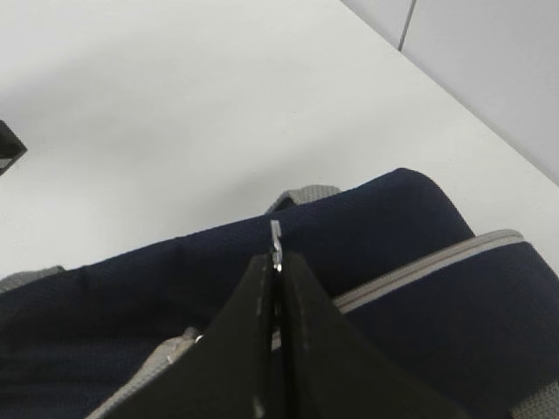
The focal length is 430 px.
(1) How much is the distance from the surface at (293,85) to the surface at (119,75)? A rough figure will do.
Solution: 21 cm
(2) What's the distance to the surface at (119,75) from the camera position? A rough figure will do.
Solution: 51 cm
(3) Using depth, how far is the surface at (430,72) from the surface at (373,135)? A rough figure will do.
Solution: 12 cm
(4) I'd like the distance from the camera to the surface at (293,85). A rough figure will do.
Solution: 49 cm
